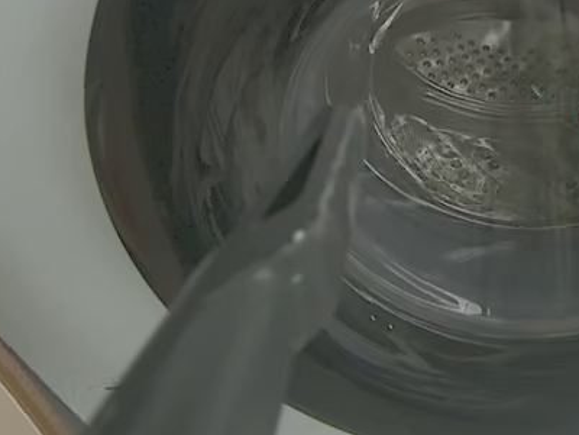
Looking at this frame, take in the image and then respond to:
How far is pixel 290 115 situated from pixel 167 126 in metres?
0.069

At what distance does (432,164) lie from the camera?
508 mm

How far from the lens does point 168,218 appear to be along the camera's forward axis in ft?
1.598

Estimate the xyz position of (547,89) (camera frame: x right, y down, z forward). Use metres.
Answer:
(0.164, -0.080, 0.440)

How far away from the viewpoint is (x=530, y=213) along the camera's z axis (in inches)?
20.02

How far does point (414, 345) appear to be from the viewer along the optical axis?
1.725 feet

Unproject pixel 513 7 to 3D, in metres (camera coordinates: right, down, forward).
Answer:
(0.129, -0.124, 0.404)

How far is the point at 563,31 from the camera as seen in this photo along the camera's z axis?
1.336 feet

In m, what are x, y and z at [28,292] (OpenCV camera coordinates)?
(-0.191, 0.052, 0.640)

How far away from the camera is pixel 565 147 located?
0.464m

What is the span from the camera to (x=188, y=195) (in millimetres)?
475

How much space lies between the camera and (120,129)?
453 millimetres

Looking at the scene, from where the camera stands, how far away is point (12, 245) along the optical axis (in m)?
0.610
